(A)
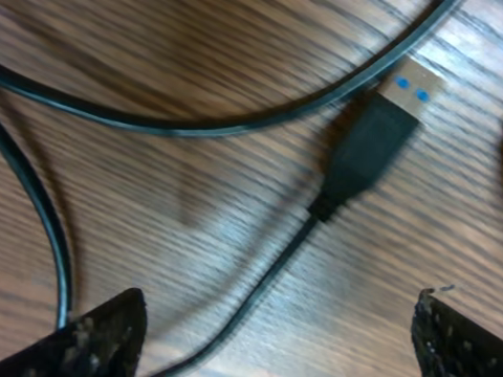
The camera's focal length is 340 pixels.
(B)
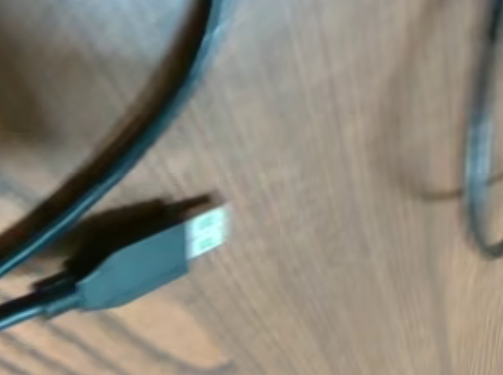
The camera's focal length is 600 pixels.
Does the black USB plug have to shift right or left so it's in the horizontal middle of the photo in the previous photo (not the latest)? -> left
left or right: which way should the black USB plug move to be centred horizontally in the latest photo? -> right
